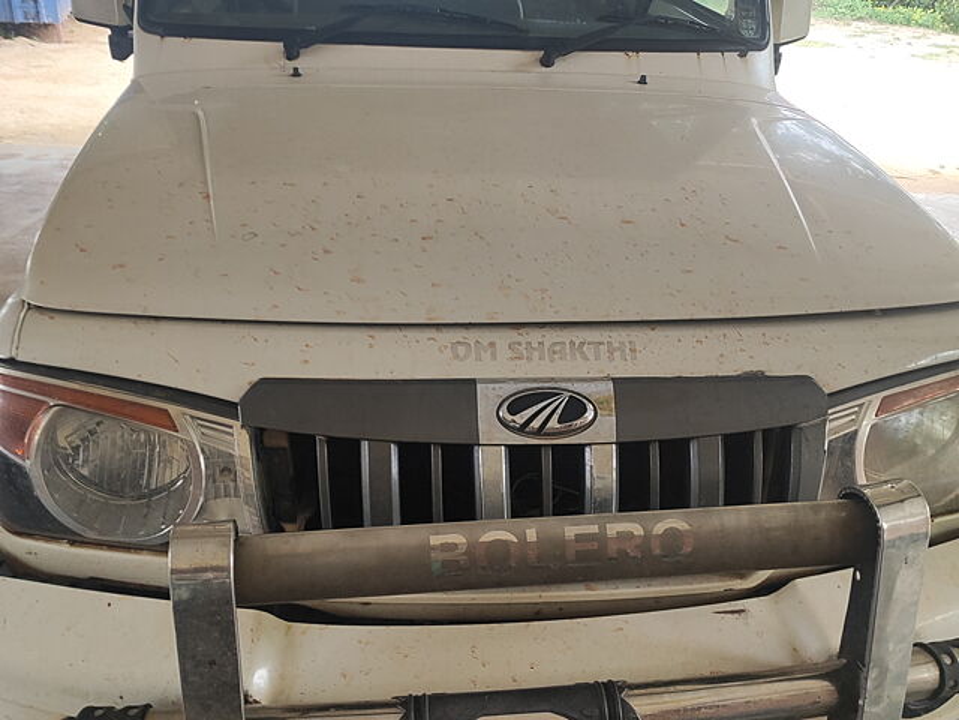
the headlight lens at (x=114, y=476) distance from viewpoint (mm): 1831
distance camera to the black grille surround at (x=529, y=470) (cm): 184.9
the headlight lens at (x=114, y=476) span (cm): 20.1
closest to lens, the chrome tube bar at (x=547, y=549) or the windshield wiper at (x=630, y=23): chrome tube bar
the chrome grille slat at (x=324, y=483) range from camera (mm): 1813
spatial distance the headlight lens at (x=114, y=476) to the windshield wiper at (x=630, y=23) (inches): 48.3
